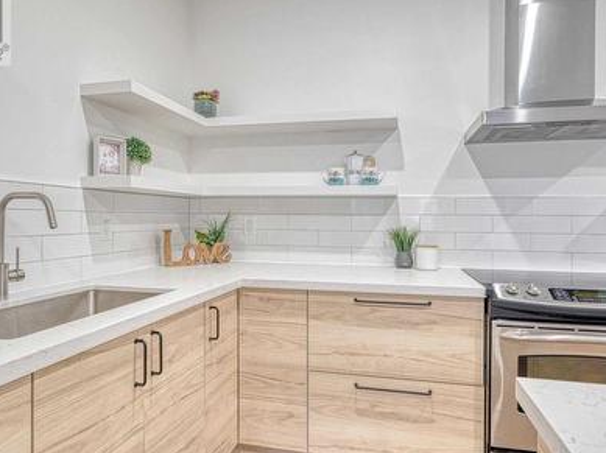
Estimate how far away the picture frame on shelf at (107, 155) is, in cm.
188.8
